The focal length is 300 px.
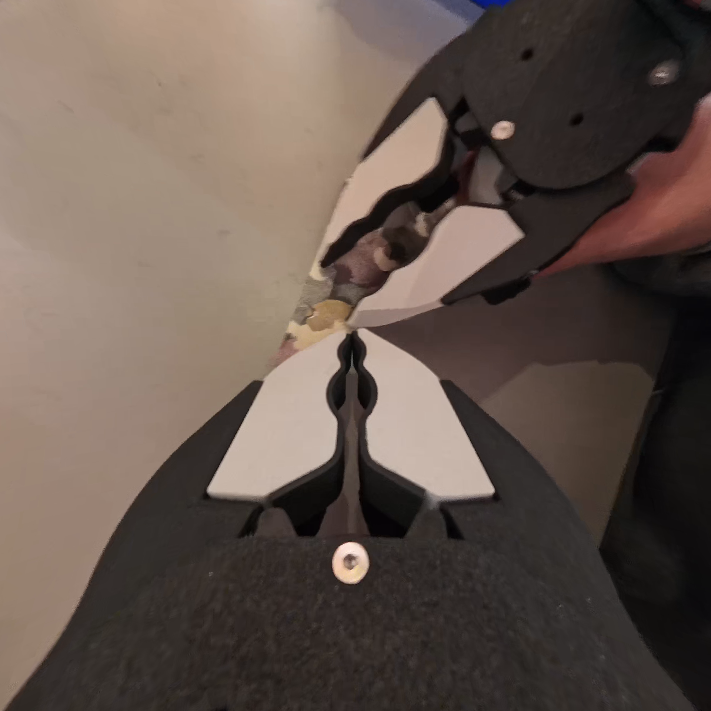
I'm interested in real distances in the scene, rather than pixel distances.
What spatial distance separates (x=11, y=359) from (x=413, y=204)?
226 millimetres

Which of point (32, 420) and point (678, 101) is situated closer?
point (678, 101)

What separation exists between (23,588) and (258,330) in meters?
0.145

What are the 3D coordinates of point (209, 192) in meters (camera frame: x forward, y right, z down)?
(0.184, -0.090, -0.101)

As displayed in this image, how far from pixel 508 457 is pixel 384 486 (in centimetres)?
3.0

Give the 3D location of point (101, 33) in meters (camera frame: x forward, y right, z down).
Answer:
(0.201, -0.172, -0.217)

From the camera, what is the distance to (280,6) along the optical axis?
9.24 inches

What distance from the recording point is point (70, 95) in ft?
0.610

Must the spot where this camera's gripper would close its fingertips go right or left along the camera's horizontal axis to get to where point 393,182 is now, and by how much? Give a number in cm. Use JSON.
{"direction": "right", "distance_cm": 1.9}

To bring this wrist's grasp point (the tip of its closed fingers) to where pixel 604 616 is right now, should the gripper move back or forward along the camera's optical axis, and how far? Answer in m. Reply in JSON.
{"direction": "back", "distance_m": 0.097}

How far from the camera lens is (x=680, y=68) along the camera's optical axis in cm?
8.6

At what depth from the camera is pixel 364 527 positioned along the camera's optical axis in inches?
5.88

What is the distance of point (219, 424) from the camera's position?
0.261 ft

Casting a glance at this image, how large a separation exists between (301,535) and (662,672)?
0.131m

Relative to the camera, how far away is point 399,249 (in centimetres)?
19.5

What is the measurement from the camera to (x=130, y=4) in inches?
8.34

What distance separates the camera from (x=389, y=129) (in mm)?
138

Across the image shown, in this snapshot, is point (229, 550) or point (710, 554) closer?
point (229, 550)

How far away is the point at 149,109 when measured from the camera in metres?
0.192

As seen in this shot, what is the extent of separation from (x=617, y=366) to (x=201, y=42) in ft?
1.198

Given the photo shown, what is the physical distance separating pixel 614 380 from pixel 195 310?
0.857ft

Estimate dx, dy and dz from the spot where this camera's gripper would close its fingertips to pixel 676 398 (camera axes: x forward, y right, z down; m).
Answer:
(0.046, 0.205, 0.037)

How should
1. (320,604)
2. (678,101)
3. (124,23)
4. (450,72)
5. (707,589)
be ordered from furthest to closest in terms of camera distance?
(124,23) > (707,589) > (450,72) > (678,101) > (320,604)

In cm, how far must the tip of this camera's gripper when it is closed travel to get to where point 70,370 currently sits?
14.1

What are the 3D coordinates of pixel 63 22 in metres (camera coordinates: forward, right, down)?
(0.199, -0.195, -0.223)

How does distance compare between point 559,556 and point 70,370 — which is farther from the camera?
point 70,370

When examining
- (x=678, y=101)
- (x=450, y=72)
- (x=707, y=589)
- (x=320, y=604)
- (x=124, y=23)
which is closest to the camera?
(x=320, y=604)
